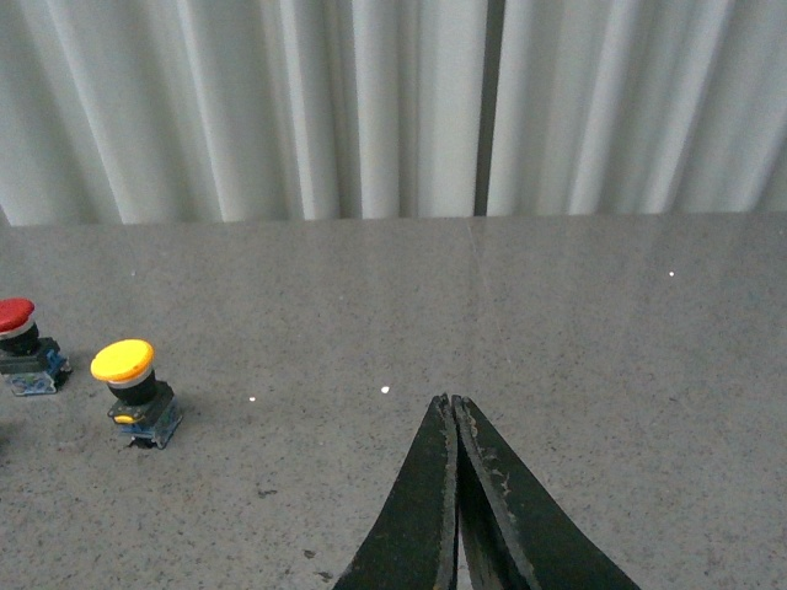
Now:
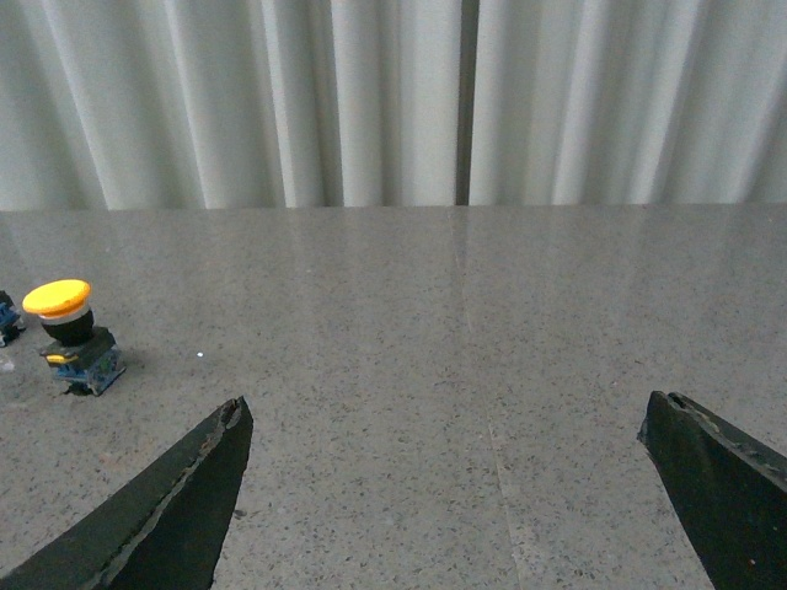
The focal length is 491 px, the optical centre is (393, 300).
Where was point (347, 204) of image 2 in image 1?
[366, 216]
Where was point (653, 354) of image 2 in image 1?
[686, 390]
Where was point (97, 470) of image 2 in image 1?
[180, 532]
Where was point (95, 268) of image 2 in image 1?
[125, 297]
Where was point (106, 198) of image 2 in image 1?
[119, 209]
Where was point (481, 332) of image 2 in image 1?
[521, 368]
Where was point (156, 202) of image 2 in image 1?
[171, 213]
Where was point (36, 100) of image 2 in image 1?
[44, 111]
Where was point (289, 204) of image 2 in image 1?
[308, 216]
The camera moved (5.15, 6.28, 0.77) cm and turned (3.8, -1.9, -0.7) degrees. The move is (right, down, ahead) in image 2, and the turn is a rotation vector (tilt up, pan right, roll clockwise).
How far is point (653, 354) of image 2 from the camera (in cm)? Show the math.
Match in image 1: (686, 390)
Lens distortion: small
Without the rotation = (686, 390) rotated by (-3.8, 1.9, 0.7) degrees = (712, 430)
Disparity in y = 430 - 354 = 76 px
Pixels from centre = 430 - 300 = 130 px
Depth = (focal length · move down - pixels from centre · move ahead) / disparity = (491 · 6.28 - 130 · 0.77) / 76 = (3083.48 - 100.1) / 76 = 2983.38 / 76 = 39.3 cm
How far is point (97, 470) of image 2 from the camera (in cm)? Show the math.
Match in image 1: (180, 532)
Lens distortion: small
Without the rotation = (180, 532) rotated by (-3.8, 1.9, 0.7) degrees = (189, 567)
Disparity in y = 567 - 470 = 97 px
Pixels from centre = 567 - 300 = 267 px
Depth = (focal length · move down - pixels from centre · move ahead) / disparity = (491 · 6.28 - 267 · 0.77) / 97 = (3083.48 - 205.59) / 97 = 2877.89 / 97 = 29.7 cm
